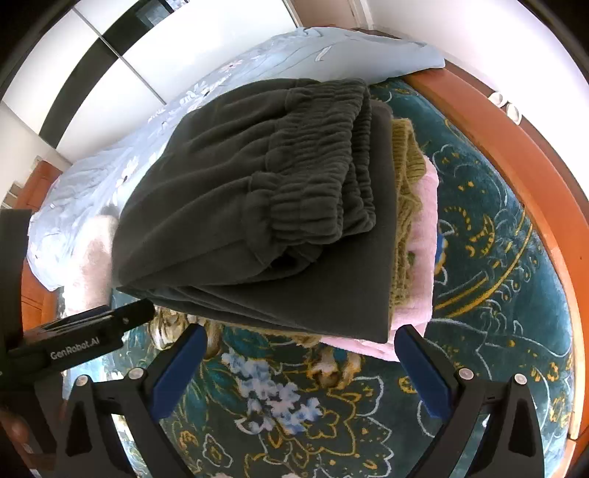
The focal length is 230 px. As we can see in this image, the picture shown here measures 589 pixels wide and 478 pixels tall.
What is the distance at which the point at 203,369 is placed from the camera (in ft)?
0.935

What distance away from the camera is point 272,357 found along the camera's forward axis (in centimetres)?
24.6

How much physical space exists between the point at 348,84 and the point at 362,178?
64 mm

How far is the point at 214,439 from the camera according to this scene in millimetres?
232

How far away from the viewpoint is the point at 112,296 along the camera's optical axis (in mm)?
452

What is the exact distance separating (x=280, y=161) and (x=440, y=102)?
34.5 cm

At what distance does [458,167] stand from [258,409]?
0.374m

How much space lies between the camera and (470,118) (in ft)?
0.727

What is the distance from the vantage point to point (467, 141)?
0.220 meters

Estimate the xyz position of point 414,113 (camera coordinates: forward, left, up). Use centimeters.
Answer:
(26.1, -16.6, 20.9)

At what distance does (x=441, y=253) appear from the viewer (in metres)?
0.187

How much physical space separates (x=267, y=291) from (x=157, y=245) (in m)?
0.062

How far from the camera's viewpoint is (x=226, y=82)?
1.700 feet

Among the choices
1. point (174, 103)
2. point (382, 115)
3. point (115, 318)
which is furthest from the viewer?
point (174, 103)

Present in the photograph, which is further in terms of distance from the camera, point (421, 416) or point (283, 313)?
point (421, 416)

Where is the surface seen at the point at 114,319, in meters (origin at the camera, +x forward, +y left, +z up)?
(0.091, 0.104, -0.036)

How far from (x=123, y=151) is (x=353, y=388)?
1.310 meters

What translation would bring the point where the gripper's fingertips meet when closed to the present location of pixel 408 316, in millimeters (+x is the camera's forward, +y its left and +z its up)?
(12, -73, -6)

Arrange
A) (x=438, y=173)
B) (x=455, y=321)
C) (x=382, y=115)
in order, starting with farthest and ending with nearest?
(x=438, y=173)
(x=455, y=321)
(x=382, y=115)

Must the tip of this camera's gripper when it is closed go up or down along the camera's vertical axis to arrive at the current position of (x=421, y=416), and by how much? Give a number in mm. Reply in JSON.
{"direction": "down", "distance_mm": 114}

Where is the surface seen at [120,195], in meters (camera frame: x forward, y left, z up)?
(0.557, 0.600, 0.195)

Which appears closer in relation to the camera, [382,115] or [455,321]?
[382,115]

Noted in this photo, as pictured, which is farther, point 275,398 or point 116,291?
point 116,291

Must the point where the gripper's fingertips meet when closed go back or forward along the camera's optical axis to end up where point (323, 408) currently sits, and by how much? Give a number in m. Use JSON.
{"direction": "forward", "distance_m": 0.066}

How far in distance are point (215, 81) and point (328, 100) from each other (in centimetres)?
82.4

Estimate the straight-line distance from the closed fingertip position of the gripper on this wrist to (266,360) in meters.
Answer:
0.154

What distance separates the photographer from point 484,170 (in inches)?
7.74
